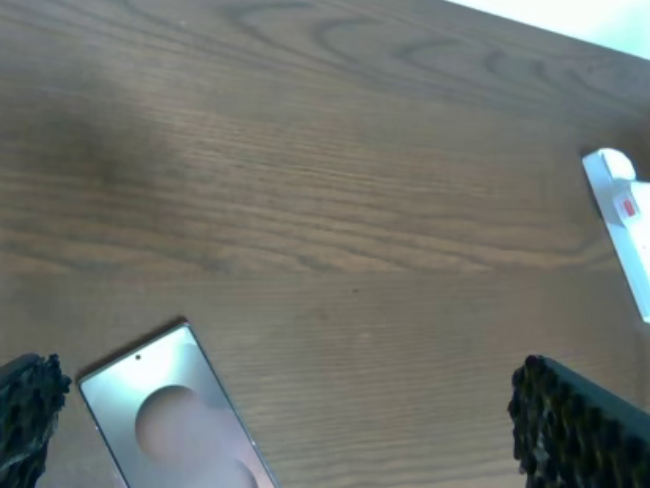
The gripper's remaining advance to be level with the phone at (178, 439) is 14.6 centimetres.
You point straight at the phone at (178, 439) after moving 6.7 centimetres to the left and 19.3 centimetres down.
